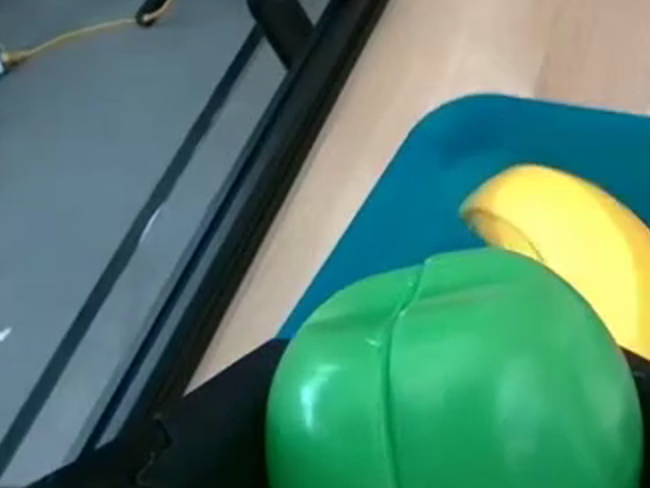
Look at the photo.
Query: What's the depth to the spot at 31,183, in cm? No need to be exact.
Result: 232 cm
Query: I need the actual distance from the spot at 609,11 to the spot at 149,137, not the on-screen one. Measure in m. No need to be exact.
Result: 2.01 m
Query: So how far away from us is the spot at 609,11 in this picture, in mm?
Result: 274 mm
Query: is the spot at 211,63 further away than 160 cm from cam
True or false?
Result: true
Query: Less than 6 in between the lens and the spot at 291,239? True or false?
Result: false
